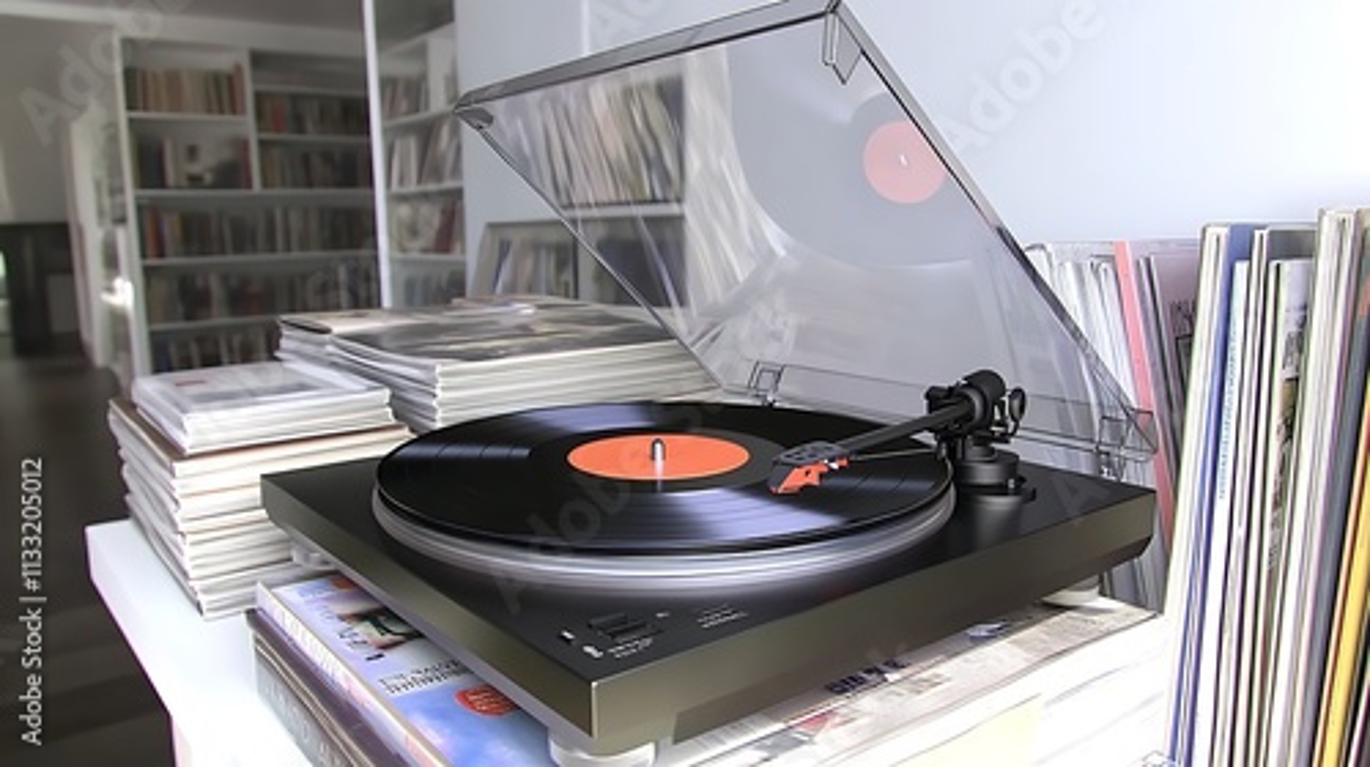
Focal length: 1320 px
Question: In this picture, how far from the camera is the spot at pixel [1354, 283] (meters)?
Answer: about 0.723 m

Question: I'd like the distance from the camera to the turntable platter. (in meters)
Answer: about 0.712 m

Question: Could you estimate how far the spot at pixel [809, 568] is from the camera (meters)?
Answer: about 0.613 m

